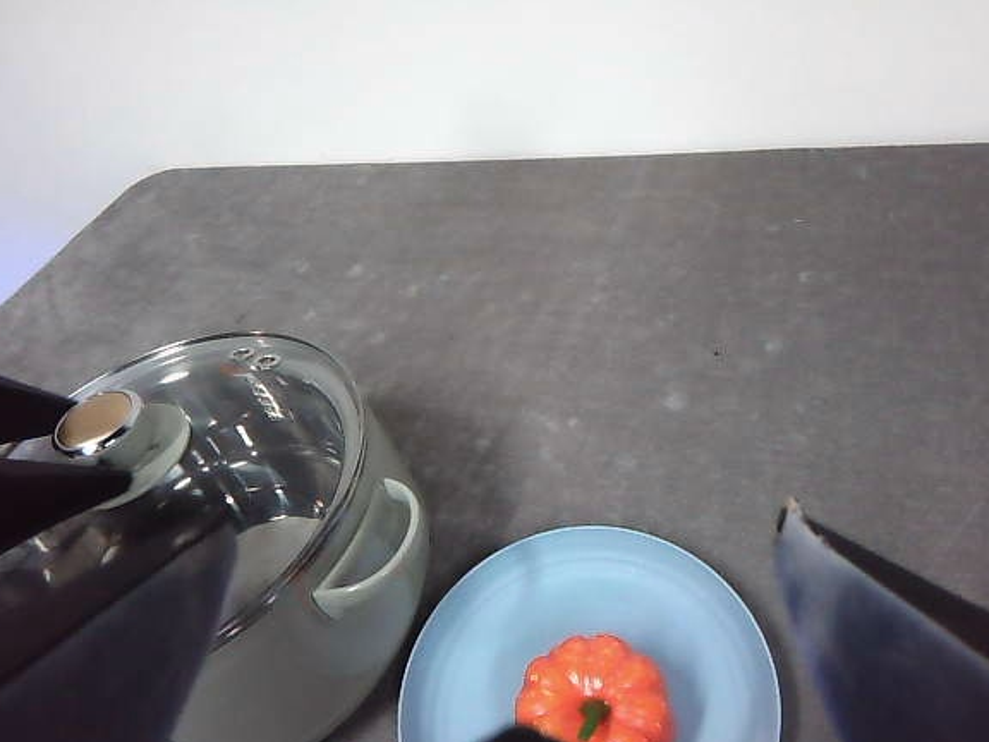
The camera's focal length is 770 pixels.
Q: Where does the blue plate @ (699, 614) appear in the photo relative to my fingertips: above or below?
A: The blue plate @ (699, 614) appears below the fingertips in the photo.
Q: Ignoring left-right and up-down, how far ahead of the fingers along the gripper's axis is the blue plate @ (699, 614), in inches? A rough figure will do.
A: Only counting the approach direction, the blue plate @ (699, 614) is forward of the fingertip plane by 10 in.
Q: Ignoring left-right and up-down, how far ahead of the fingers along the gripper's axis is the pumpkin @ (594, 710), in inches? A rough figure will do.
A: Only counting the approach direction, the pumpkin @ (594, 710) is forward of the fingertip plane by 7 in.
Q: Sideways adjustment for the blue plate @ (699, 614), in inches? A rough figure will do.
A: Centering the tool tip on the blue plate @ (699, 614) calls for a sideways translation of 4 in right.
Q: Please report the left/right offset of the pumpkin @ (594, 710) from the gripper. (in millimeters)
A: To be in line with the pumpkin @ (594, 710), the fingertips should slide 41 mm right.
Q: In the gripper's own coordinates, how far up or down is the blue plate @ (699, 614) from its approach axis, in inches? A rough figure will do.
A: The up/down offset of the blue plate @ (699, 614) from the tool axis, in the tool frame, is 8 in down.
